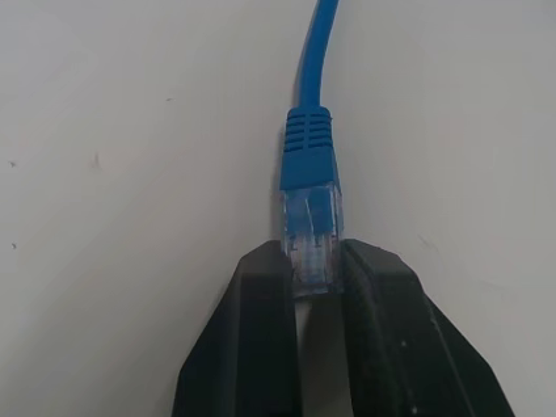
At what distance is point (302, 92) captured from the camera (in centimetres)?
11.5

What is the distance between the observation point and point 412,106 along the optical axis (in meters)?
0.120

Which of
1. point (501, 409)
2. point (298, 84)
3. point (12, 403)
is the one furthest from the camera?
point (298, 84)

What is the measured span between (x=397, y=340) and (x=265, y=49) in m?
0.083

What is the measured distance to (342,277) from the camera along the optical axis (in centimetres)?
9.1

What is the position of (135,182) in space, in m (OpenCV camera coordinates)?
(-0.030, -0.005, 0.109)

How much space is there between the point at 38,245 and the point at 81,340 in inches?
0.85

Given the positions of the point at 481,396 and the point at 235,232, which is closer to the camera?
the point at 481,396

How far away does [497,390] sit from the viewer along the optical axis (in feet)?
0.211

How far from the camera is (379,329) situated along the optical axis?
6.9cm

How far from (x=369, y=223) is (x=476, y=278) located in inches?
0.93

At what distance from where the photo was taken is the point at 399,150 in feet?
0.378

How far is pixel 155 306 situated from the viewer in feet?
0.319

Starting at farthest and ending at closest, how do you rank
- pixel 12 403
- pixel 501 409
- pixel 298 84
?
pixel 298 84 → pixel 12 403 → pixel 501 409

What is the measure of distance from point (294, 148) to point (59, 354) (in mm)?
58

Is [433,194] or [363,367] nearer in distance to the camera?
[363,367]

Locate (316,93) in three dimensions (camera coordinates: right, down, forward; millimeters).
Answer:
(8, -25, 114)

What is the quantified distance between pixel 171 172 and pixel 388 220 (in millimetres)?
47

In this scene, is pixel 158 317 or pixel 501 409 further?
pixel 158 317

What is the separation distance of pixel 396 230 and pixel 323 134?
2.5 cm

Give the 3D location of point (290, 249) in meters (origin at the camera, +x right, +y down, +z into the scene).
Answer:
(0.002, 0.007, 0.094)

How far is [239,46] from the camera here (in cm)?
12.6

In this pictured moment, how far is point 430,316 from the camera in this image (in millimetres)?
70
